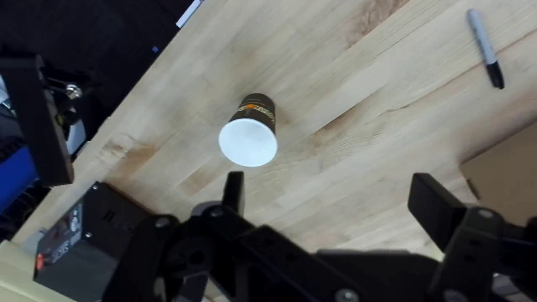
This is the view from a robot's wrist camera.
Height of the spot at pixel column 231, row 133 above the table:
11 cm
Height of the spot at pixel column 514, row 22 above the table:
0 cm
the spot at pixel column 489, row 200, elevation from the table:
11 cm
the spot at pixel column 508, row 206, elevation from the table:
14 cm
